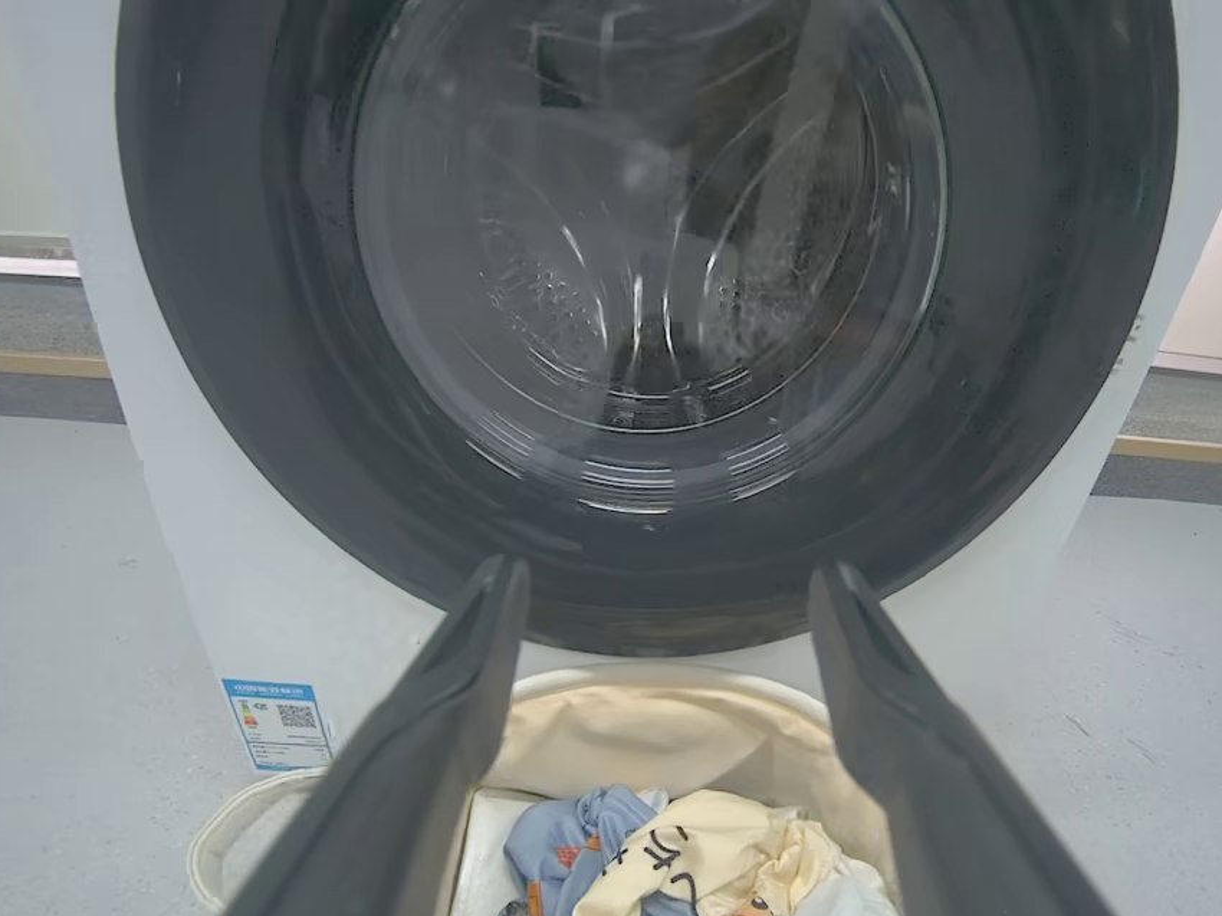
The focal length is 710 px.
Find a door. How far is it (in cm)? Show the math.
Position in the image: (207, 361)
Opposite edges: (170, 327), (1127, 327)
Size in the image = 1127 - 170 = 957 px
Actual size ~ 47.2 cm
Distance = focal length * actual size / size in the image = 710 * 47.2 / 957 = 35.0 cm
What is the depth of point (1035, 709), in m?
0.763
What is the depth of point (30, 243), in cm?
108.8
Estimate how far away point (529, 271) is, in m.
0.406
